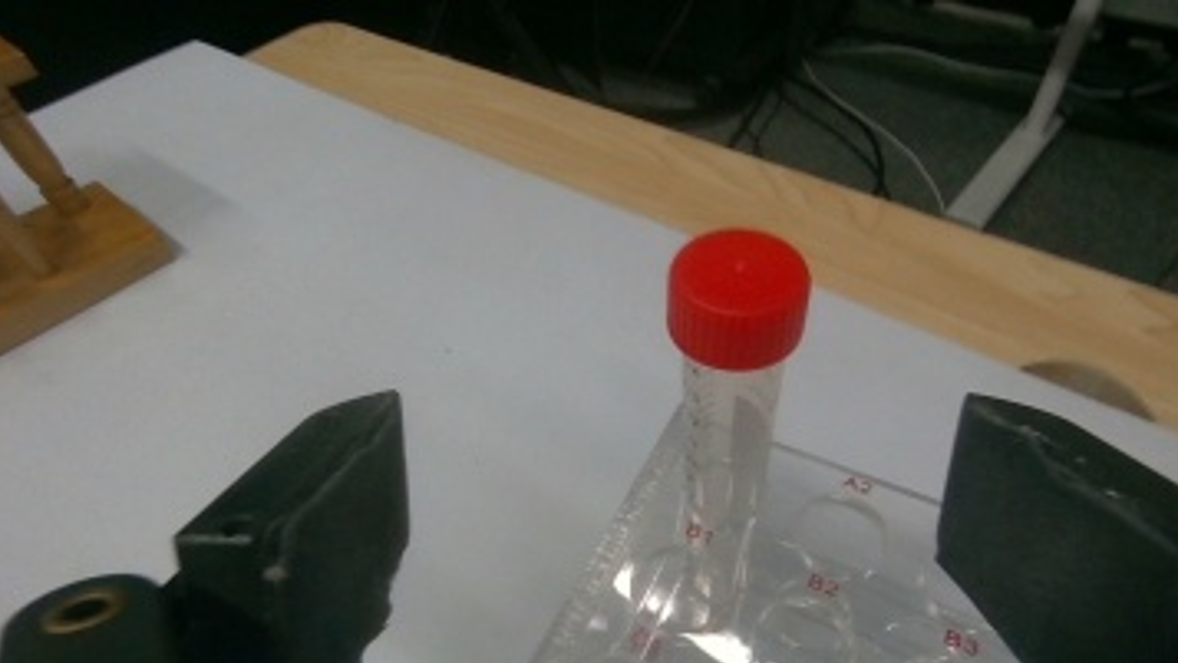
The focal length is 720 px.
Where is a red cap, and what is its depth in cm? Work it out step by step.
Location: (737, 288)
Endpoints: (671, 300), (806, 300)
Size in pixels = 806 − 671 = 135 px
Physical size ≈ 1.9 cm
Depth = focal length × physical size / size in pixels = 720 × 1.9 / 135 = 10.1 cm
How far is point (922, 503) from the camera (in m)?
0.140
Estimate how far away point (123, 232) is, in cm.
31.5
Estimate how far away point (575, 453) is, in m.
0.241
